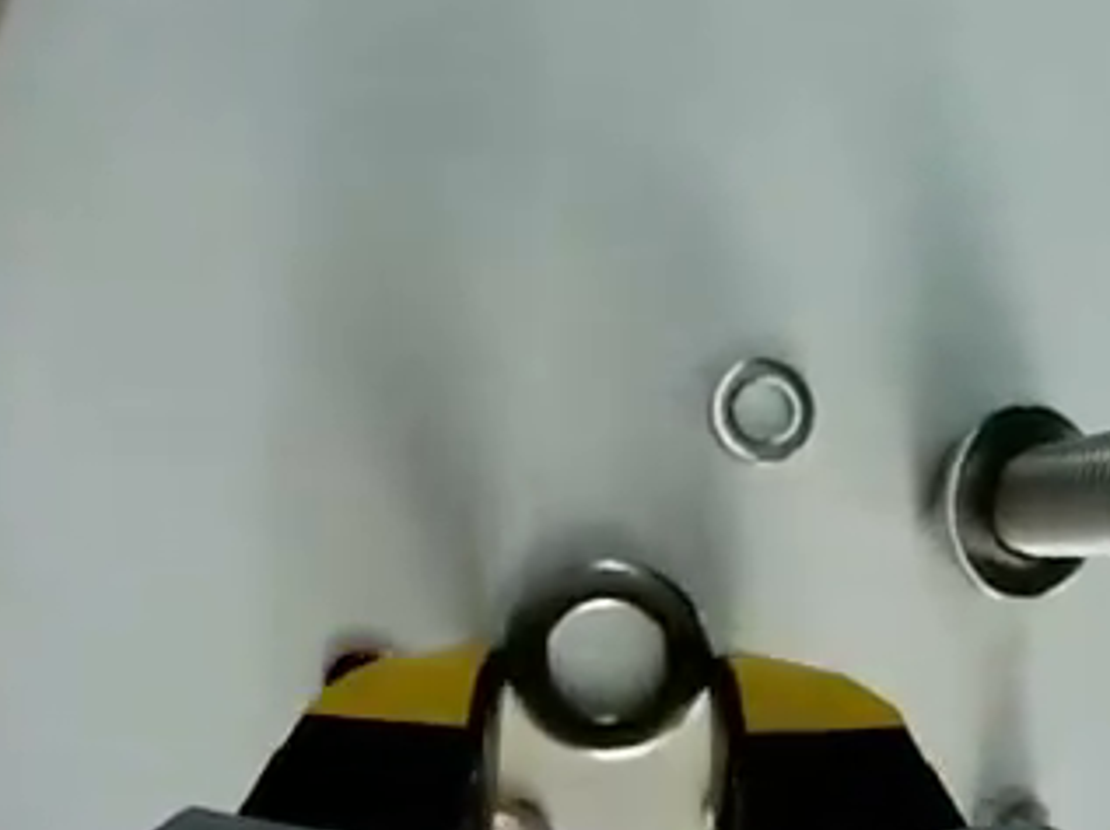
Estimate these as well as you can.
Would the upright bolt at 1108,485 need a longer hook than the large washer at 607,656 to pull it in to the camera?
no
If a depth image from this camera shows near things brighter, would the upright bolt at 1108,485 appear brighter than the small washer at 765,407?
yes
To put the upright bolt at 1108,485 on the opposite side of the small washer at 765,407 in the camera's view, should it be moved right or left?
left
Compared with the upright bolt at 1108,485, which side edge of the frame is the small washer at 765,407 closer to, right or left?
left
